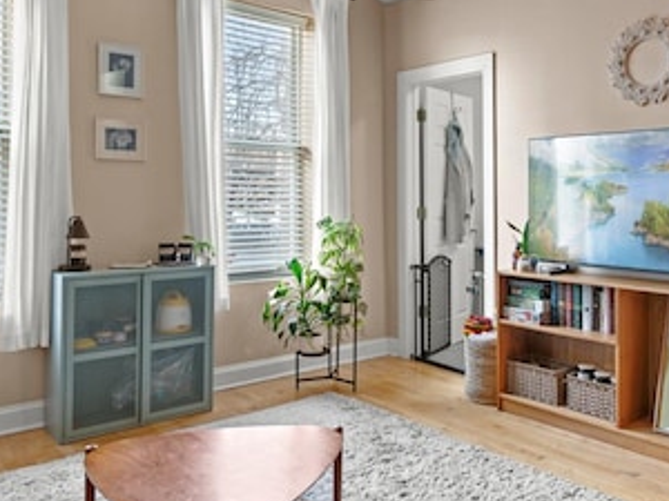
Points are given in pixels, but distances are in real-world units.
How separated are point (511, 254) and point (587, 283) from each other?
860 millimetres

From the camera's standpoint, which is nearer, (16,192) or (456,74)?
(16,192)

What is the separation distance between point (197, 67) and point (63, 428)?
2.20 m

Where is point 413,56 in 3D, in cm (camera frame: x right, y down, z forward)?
(63, -151, 511)

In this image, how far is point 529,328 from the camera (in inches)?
156

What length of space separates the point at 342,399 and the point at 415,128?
86.9 inches

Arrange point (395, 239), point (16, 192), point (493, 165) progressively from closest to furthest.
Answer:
point (16, 192), point (493, 165), point (395, 239)

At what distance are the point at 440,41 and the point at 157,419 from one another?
3.17 m

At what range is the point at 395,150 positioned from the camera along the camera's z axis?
211 inches

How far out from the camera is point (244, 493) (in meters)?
2.10

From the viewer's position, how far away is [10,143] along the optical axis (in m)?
3.86

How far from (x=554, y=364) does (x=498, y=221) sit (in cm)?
102

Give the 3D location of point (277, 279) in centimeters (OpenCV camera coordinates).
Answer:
(-38, 19, 497)

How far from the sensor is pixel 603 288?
357 centimetres

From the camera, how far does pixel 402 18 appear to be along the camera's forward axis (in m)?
5.19

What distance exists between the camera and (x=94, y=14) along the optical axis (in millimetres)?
4043

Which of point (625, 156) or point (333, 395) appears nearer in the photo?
point (625, 156)

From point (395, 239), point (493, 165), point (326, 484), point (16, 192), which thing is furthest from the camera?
point (395, 239)

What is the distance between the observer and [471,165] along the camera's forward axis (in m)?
6.09

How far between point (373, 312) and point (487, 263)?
3.67ft

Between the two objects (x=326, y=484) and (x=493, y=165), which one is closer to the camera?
(x=326, y=484)

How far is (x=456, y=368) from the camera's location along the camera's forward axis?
5.10 metres

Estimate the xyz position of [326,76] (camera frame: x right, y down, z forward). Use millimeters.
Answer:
(-42, -1289, 4927)
